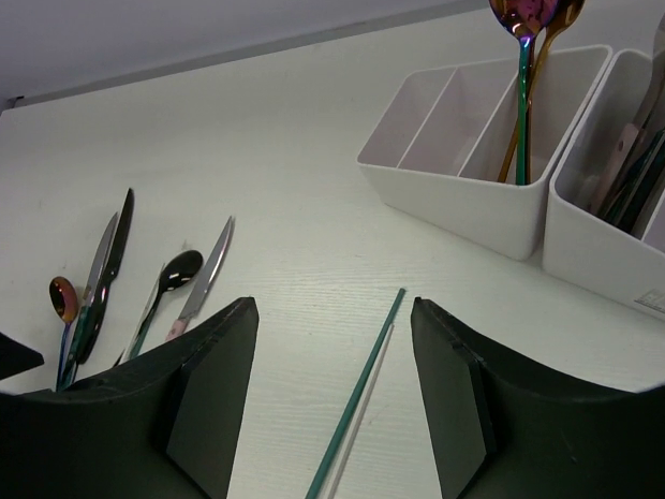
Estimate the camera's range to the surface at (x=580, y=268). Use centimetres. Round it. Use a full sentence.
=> In camera coordinates, the surface at (x=580, y=268) has a depth of 27 cm.
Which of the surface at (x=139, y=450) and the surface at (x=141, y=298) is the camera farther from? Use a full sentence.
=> Measured from the camera, the farther of the surface at (x=139, y=450) and the surface at (x=141, y=298) is the surface at (x=141, y=298).
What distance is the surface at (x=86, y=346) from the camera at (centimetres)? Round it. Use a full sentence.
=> The distance from the camera to the surface at (x=86, y=346) is 46 cm.
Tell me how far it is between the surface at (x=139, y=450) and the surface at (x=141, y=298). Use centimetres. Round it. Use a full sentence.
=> The surface at (x=139, y=450) and the surface at (x=141, y=298) sit about 44 cm from each other.
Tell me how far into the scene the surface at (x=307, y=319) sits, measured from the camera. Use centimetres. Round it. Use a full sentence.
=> From the lens, the surface at (x=307, y=319) is about 38 cm away.
